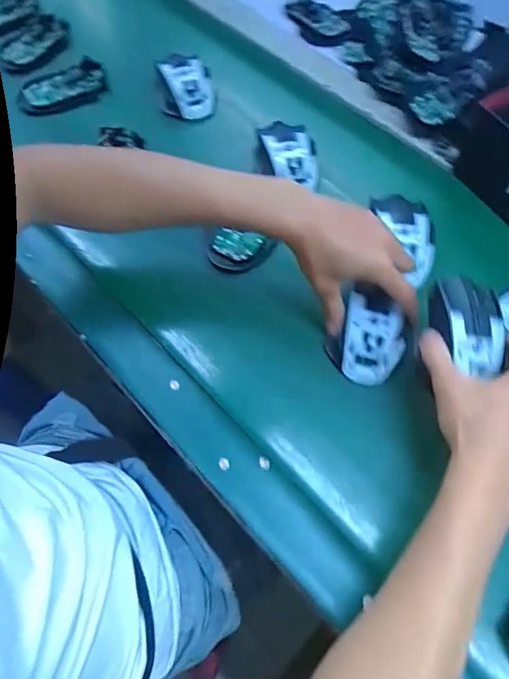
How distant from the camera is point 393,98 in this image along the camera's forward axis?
62.4cm

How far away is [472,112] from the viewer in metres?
0.56

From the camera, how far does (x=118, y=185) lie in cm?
41.5

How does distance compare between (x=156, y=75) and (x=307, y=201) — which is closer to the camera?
(x=307, y=201)

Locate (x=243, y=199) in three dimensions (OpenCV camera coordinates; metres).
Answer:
(-0.008, -0.108, 0.379)

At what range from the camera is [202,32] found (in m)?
0.71

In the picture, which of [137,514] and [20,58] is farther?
[20,58]

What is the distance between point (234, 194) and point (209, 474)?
23.1cm

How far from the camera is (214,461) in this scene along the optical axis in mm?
420

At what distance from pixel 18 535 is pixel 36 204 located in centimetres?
28.2

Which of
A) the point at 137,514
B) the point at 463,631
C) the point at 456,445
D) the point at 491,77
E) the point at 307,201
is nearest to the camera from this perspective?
the point at 463,631

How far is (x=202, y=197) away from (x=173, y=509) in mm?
335

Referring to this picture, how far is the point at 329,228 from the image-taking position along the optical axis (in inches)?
15.57

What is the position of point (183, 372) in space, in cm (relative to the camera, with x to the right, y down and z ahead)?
(-6.6, 3.1, 45.5)

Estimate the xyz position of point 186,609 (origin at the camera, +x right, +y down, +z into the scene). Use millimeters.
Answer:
(-70, 277, 500)

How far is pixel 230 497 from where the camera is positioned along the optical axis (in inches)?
16.03

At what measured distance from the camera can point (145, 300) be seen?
0.51m

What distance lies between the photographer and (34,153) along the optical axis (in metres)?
0.42

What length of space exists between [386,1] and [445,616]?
0.73 metres

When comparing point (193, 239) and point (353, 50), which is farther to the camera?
point (353, 50)

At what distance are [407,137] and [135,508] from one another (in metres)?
0.54

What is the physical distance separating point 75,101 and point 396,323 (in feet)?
1.62

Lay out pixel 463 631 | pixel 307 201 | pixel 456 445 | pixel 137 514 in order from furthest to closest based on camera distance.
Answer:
pixel 137 514, pixel 307 201, pixel 456 445, pixel 463 631
